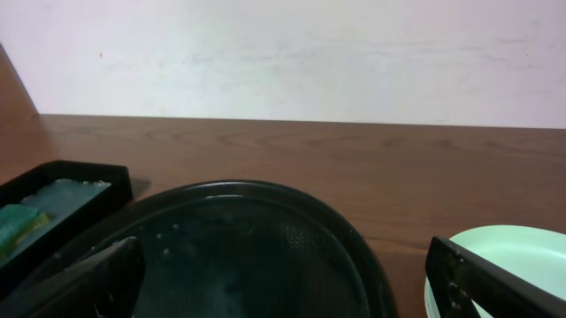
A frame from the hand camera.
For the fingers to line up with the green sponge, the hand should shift 0.339 m left.
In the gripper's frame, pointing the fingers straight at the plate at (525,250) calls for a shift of 0.230 m right and 0.119 m down.
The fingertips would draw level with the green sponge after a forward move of 0.232 m.
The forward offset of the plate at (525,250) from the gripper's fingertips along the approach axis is 0.137 m.
